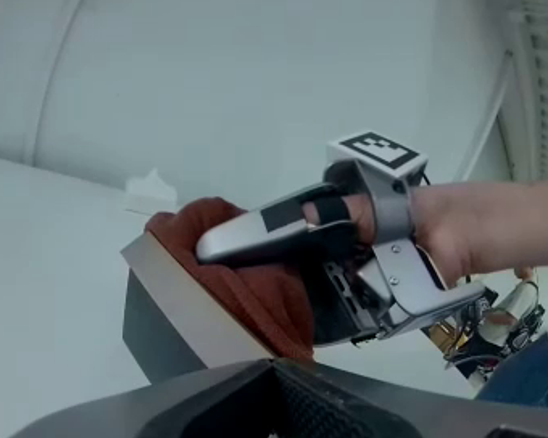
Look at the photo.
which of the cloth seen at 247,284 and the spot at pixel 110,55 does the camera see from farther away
the spot at pixel 110,55
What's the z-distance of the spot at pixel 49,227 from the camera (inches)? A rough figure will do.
11 inches
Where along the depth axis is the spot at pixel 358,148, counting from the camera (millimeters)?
179 millimeters
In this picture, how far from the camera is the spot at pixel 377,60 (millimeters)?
750 millimeters
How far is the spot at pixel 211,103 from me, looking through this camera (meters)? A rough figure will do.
0.59 meters
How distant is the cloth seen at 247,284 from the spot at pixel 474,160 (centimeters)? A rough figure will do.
188 centimeters
